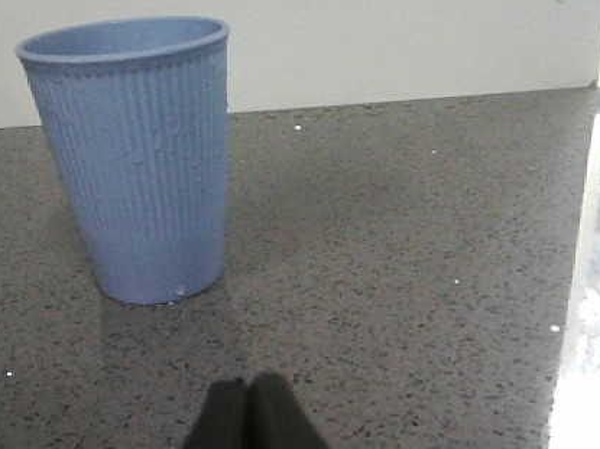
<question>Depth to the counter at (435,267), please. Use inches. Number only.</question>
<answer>13</answer>
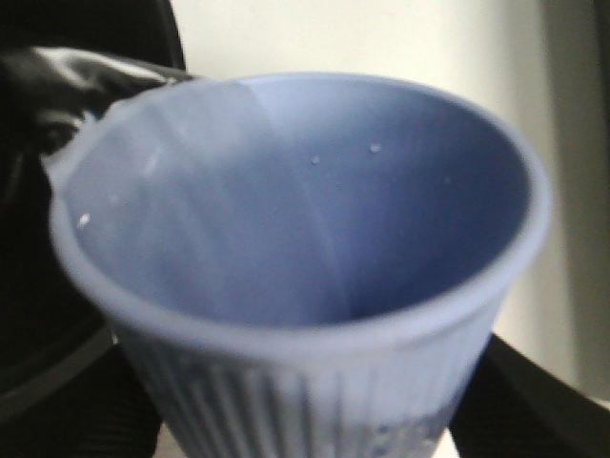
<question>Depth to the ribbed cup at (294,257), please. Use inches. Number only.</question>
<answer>5</answer>
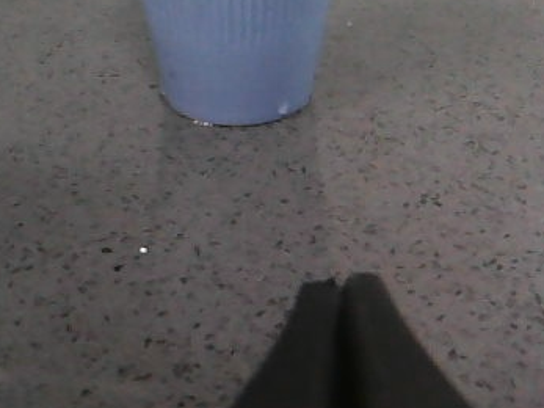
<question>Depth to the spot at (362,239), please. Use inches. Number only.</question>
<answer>9</answer>
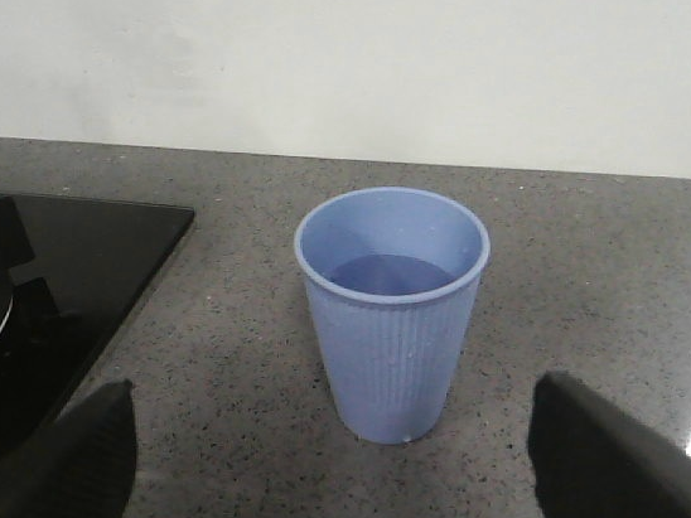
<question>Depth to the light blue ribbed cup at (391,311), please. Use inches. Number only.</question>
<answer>9</answer>
